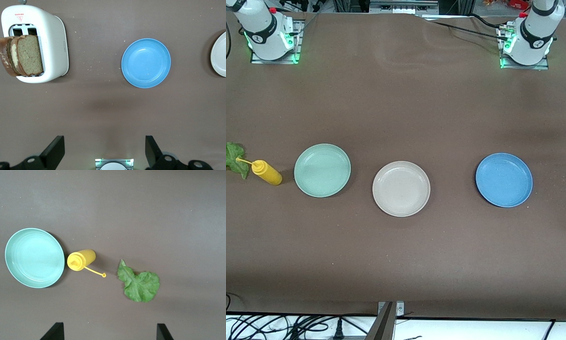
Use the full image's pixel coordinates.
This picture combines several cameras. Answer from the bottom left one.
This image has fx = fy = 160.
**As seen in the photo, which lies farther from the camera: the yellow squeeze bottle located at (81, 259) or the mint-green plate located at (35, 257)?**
the mint-green plate

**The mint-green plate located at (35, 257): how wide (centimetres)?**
19.9 centimetres

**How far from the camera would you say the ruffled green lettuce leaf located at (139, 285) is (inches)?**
21.3 inches

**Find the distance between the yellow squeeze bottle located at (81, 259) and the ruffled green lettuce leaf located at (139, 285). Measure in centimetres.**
23.1 centimetres

